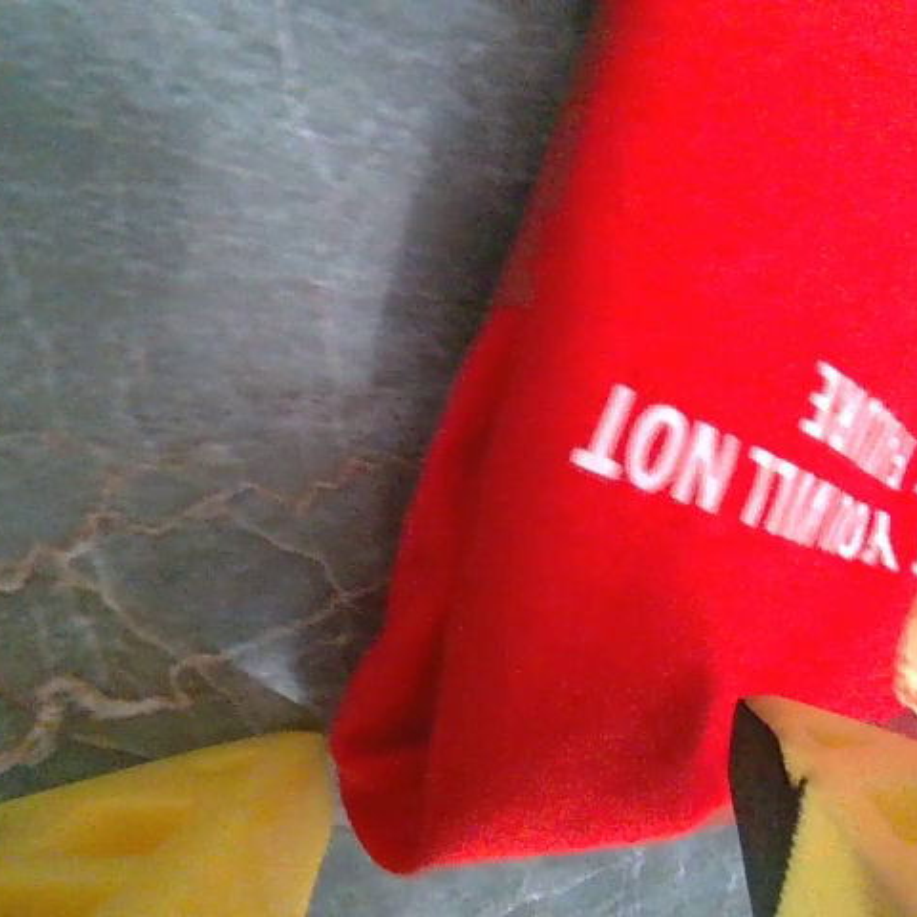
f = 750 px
To be level with the red cloth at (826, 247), the gripper must still advance 2.4 cm.
For the fingers to point right at the red cloth, the wrist-cam view says move up.
For alignment with the red cloth, the direction of travel is right.
